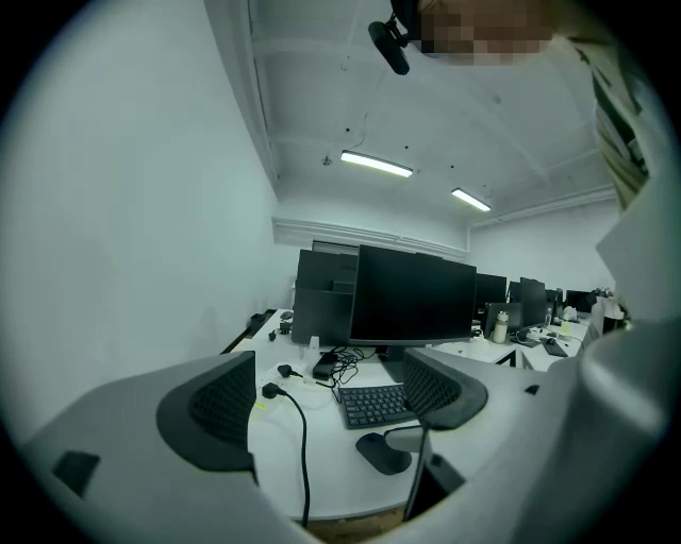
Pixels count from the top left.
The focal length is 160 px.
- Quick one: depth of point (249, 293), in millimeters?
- About 2199 millimeters from the camera.
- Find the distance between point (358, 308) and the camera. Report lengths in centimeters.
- The depth is 49.8 centimeters.
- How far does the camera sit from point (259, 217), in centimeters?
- The camera is 226.8 centimeters from point (259, 217).
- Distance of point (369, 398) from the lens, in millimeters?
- Estimated at 353 millimeters.
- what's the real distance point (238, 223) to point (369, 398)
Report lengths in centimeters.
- I get 197.2 centimeters.
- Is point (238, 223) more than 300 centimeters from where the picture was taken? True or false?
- False
